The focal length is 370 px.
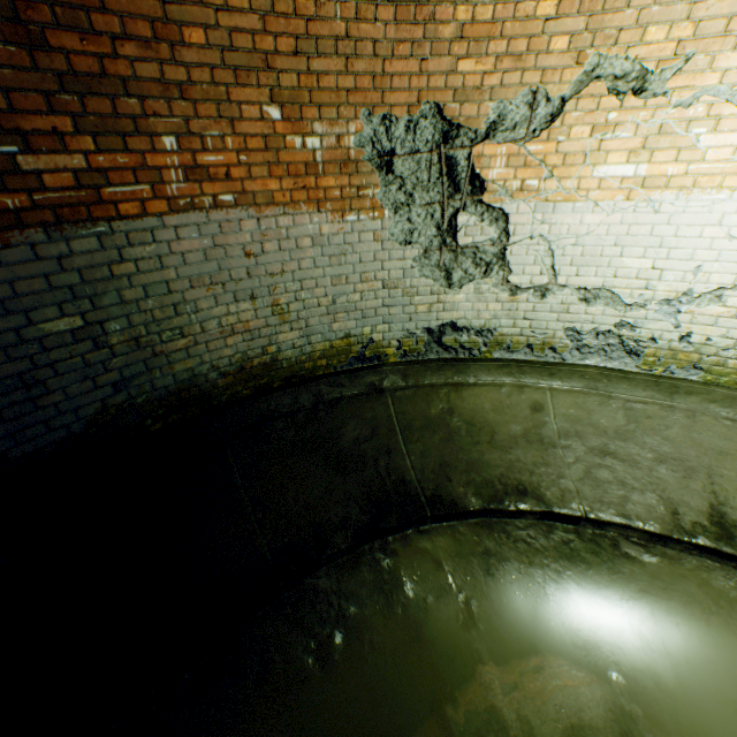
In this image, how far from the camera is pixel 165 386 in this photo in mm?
3033

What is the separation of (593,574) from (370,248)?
314 centimetres

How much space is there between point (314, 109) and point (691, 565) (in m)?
4.33

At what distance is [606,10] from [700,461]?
3549 millimetres

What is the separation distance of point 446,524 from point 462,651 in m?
0.91

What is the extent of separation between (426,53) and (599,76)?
4.21 ft

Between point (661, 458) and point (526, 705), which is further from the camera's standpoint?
point (661, 458)

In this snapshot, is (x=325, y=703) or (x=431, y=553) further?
(x=431, y=553)

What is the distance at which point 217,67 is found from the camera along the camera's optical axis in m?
2.36

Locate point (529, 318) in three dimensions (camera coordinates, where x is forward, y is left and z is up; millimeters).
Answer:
(3771, -1644, 513)

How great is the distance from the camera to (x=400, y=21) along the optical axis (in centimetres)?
253

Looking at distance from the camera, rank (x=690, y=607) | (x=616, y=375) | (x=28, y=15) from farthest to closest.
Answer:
(x=616, y=375), (x=690, y=607), (x=28, y=15)

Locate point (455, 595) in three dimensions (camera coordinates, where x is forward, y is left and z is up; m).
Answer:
(2.54, -0.60, -1.57)

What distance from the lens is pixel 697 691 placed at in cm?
205

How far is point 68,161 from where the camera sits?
7.11ft

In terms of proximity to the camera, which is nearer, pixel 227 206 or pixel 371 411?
pixel 227 206

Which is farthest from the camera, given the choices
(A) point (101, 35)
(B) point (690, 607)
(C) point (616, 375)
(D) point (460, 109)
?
(C) point (616, 375)

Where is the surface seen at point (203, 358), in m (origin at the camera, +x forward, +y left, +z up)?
(3.15, 1.41, 0.08)

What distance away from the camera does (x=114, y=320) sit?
263cm

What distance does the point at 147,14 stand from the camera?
206 cm

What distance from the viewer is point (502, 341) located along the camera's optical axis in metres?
3.94

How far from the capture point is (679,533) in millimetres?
2762

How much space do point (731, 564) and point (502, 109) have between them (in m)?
3.79
